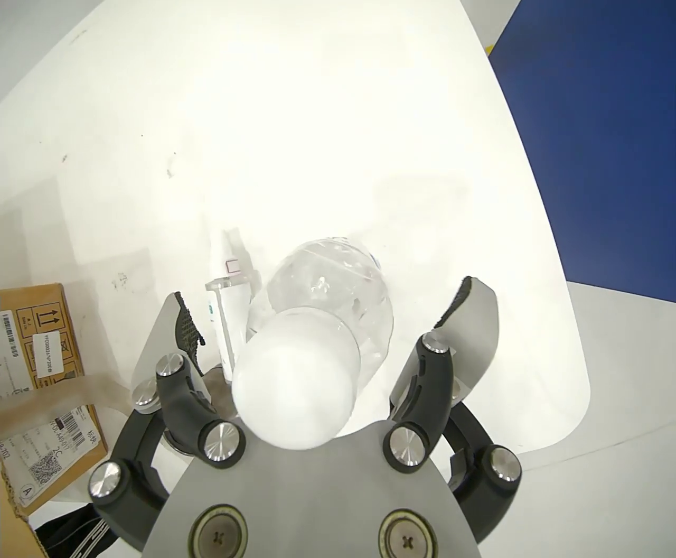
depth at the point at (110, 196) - 275 mm
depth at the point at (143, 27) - 244 mm
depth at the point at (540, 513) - 850 mm
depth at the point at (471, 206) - 205 mm
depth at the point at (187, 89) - 243 mm
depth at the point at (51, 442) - 243 mm
